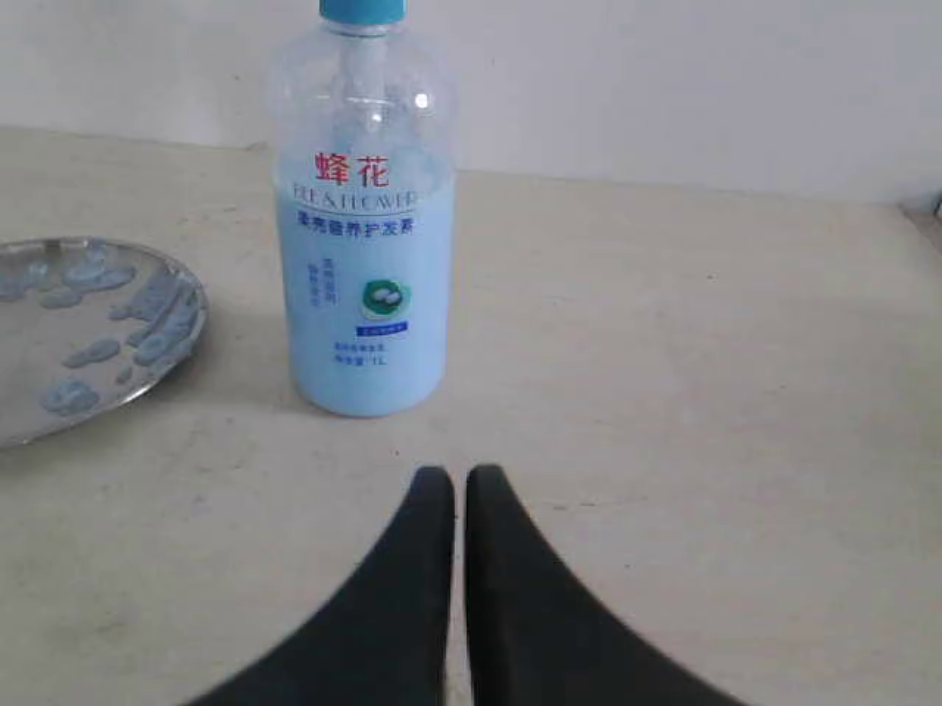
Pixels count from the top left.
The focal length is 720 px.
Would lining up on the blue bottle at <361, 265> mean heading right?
No.
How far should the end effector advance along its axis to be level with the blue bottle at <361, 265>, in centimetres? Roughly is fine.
Approx. 22 cm.
